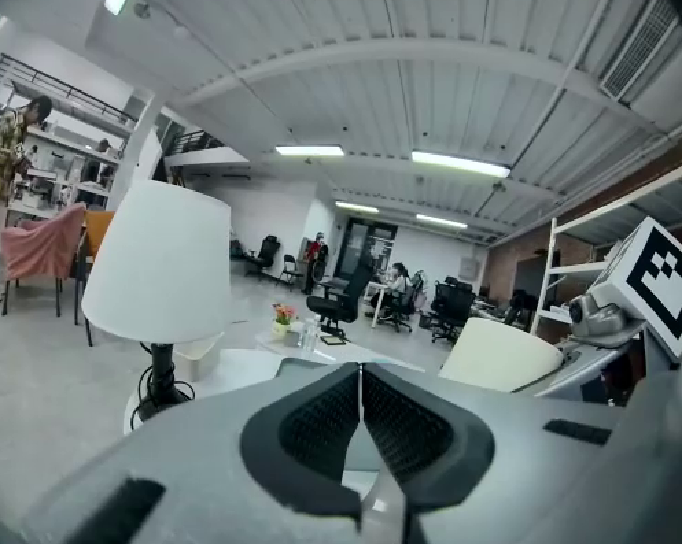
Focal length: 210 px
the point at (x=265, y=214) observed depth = 16.8 ft.
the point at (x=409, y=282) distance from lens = 12.7 ft.
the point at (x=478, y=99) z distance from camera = 4.5 ft.
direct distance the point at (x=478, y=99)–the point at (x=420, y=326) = 13.5 ft.
